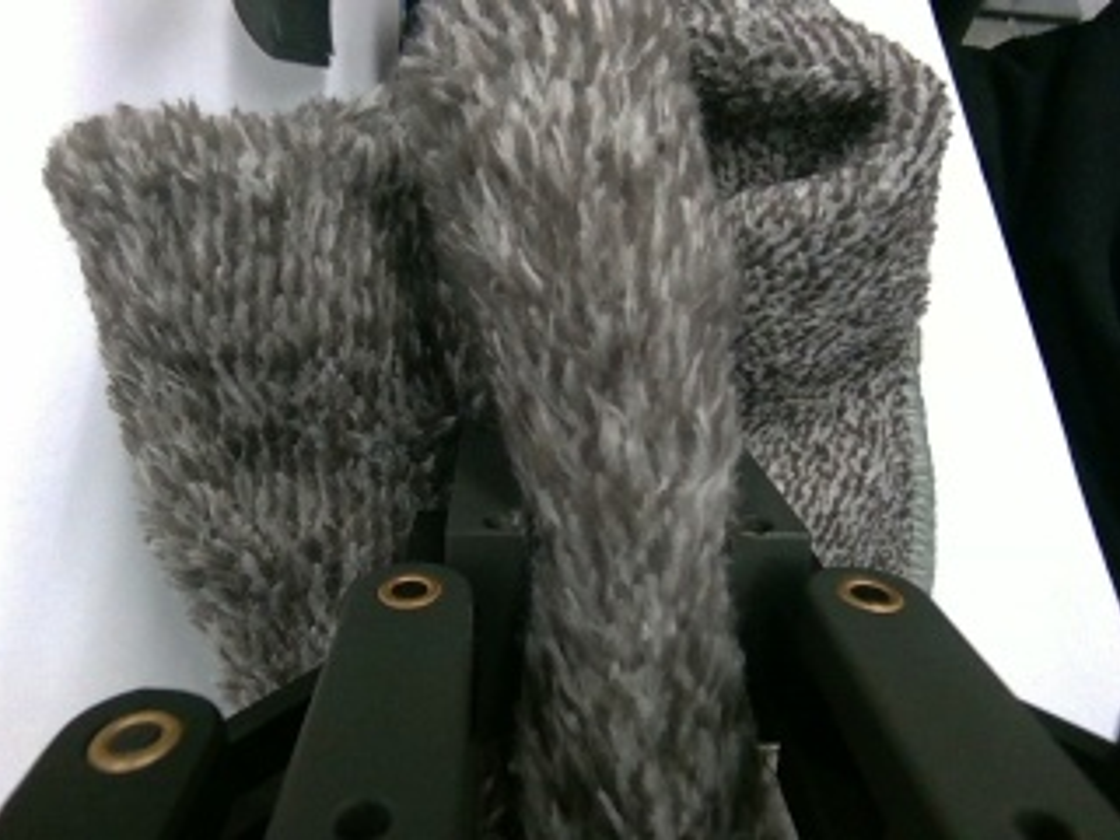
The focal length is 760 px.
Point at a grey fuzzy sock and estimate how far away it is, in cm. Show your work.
Pixel: (239, 215)
Opposite edges: (123, 423), (419, 338)
Apparent size = sqrt((419 - 123)^2 + (423 - 338)^2) = 308 px
Actual size: about 3.8 cm
Depth = focal length * actual size / apparent size = 760 * 3.8 / 308 = 9.4 cm
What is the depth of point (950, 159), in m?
0.179
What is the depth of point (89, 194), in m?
0.084
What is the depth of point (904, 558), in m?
0.120
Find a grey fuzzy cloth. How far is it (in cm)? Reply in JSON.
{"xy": [582, 243], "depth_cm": 7.5}
